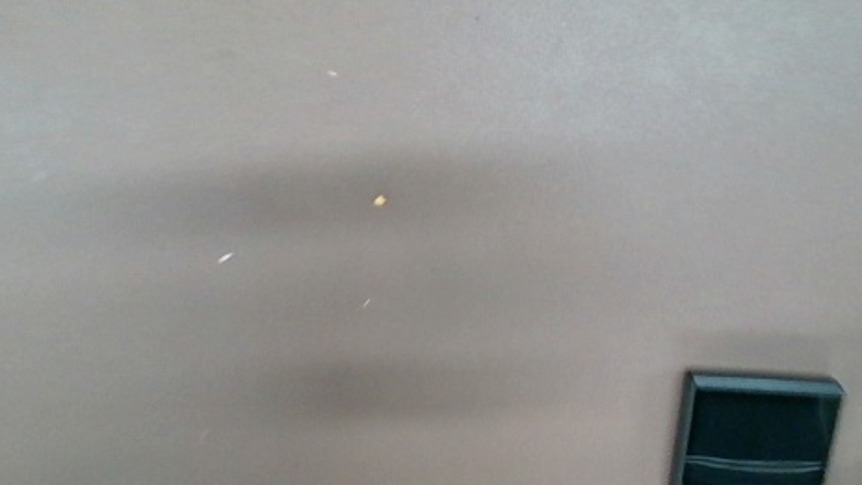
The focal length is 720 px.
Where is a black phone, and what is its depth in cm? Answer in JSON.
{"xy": [757, 450], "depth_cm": 35.3}
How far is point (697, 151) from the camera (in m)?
0.323
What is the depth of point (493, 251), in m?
0.343
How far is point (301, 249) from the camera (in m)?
0.350
